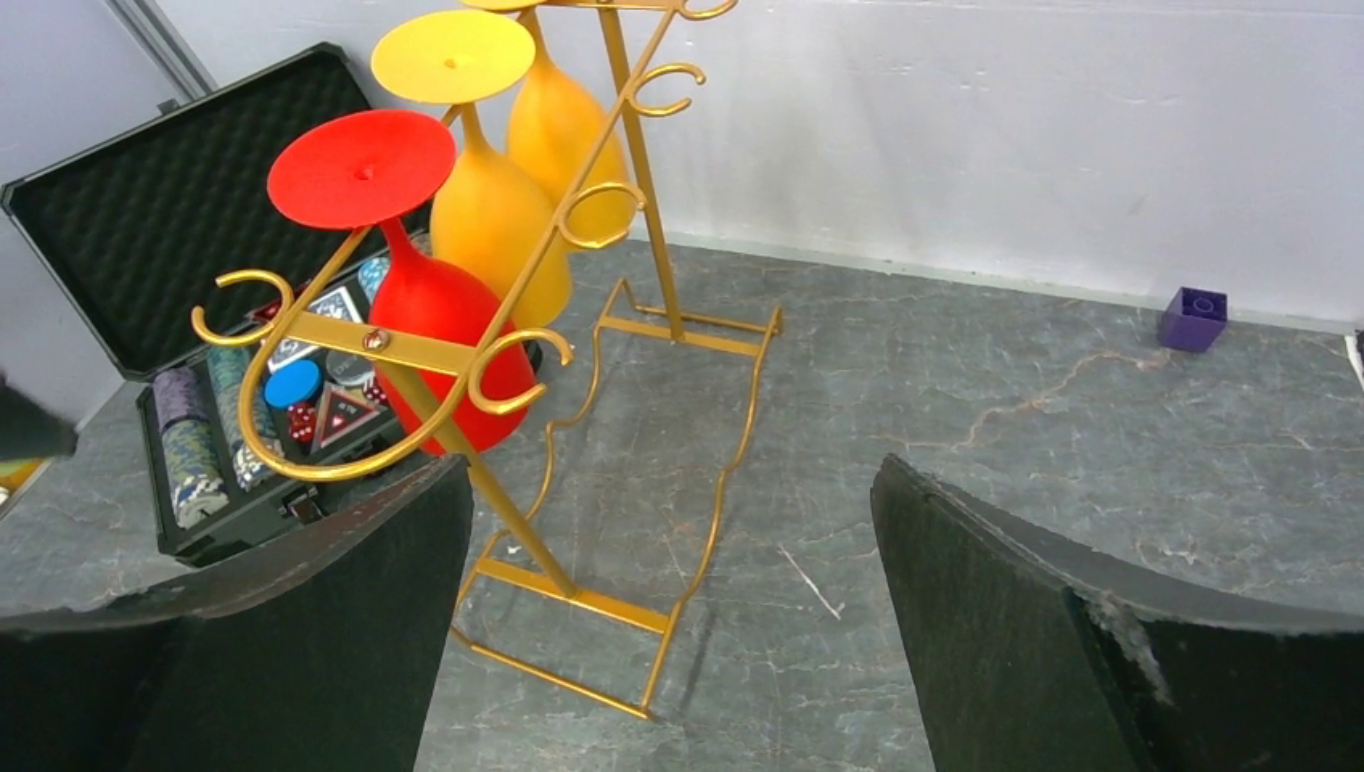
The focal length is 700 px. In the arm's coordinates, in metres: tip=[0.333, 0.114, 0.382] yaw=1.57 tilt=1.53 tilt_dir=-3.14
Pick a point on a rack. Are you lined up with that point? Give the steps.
Rack: pixel (399, 353)
Going straight down, the gripper lands at: (759, 755)
Gap right in the picture ≈ -0.099 m
Gap up in the picture ≈ 0.074 m
Picture right, in the arm's axes = (cos(yaw), sin(yaw)) = (cos(1.57), sin(1.57)) = (0.001, 1.000)
Picture up, in the arm's axes = (-sin(yaw), cos(yaw)) = (-1.000, 0.001)
Move = gap right × picture right + gap up × picture up = -0.099 × (0.001, 1.000) + 0.074 × (-1.000, 0.001) = (-0.074, -0.099) m
New position = tip + move = (0.333, 0.114) + (-0.074, -0.099) = (0.259, 0.015) m
Length of the move = √((-0.074)² + (-0.099)²) = 0.124 m
Lined up (within 0.02 m)? 0.124 ≥ 0.02, so no
